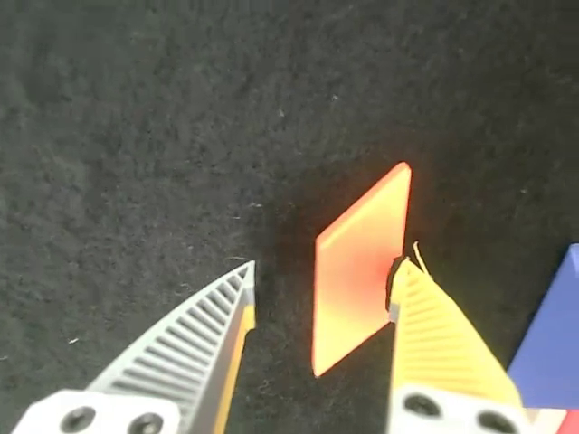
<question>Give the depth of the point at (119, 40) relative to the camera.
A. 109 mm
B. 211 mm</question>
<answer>A</answer>
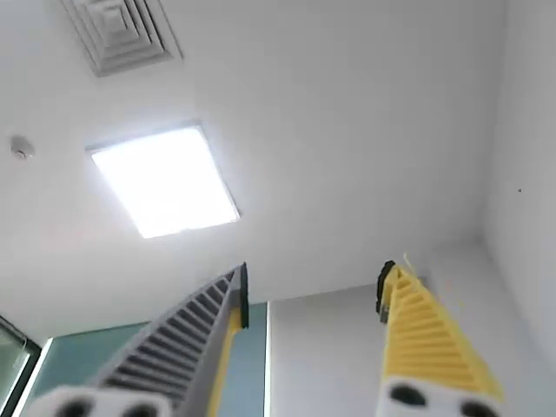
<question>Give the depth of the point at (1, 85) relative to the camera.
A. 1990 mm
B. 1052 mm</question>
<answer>B</answer>
